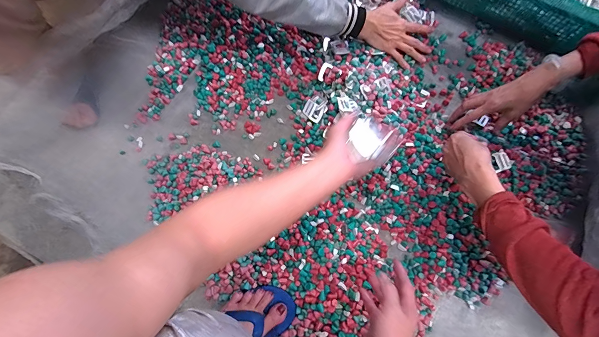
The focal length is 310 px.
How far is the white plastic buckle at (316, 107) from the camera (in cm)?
64.6
